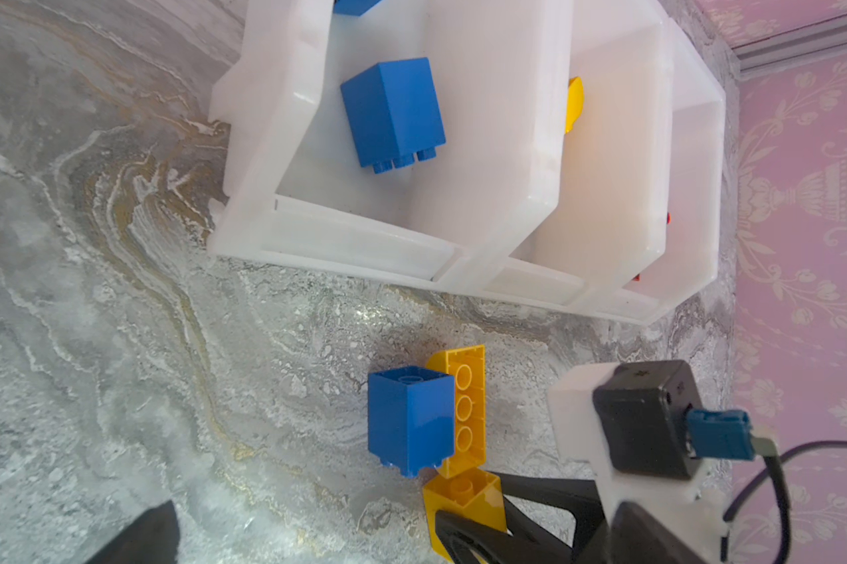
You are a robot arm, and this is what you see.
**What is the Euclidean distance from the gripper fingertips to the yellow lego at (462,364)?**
About 0.162 m.

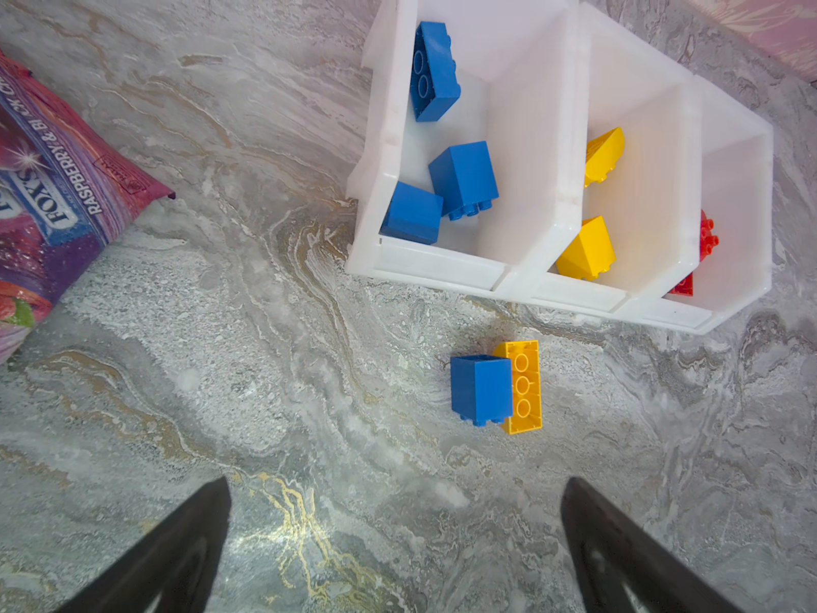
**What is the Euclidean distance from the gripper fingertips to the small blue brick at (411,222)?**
About 0.174 m.

